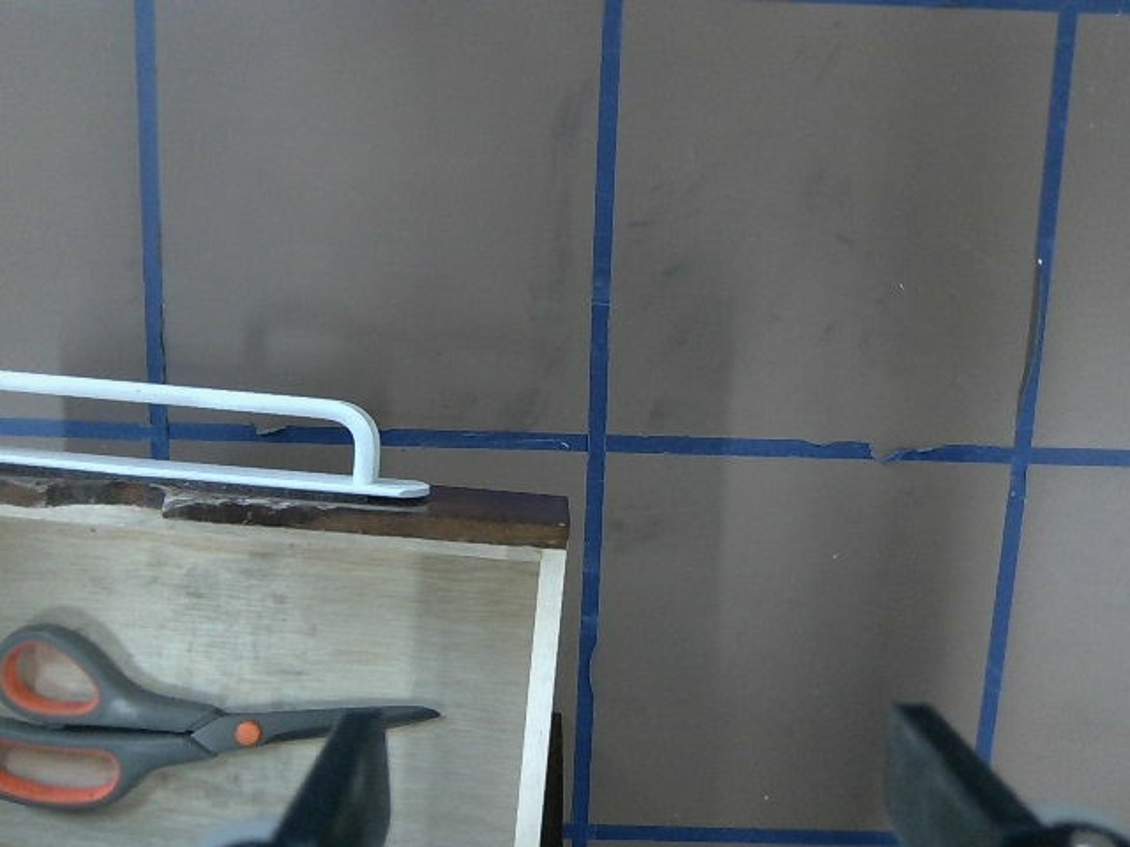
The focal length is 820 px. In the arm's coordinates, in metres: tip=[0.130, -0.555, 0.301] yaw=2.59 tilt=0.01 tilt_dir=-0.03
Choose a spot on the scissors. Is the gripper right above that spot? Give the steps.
Scissors: pixel (103, 731)
Spot straight below the gripper: (597, 473)
Gap right in the image: about -0.215 m
Gap up in the image: about -0.087 m
Image right, in the arm's axes = (cos(yaw), sin(yaw)) = (cos(2.59), sin(2.59)) = (-0.852, 0.524)
Image up, in the arm's axes = (-sin(yaw), cos(yaw)) = (-0.524, -0.852)
Move = gap right * image right + gap up * image up = -0.215 * (-0.852, 0.524) + (-0.087) * (-0.524, -0.852) = (0.229, -0.039) m
New position = tip + move = (0.130, -0.555) + (0.229, -0.039) = (0.359, -0.594) m
Distance to move = sqrt(0.229^2 + (-0.039)^2) = 0.232 m
Lined up (within 0.02 m)? 0.232 >= 0.02, so no
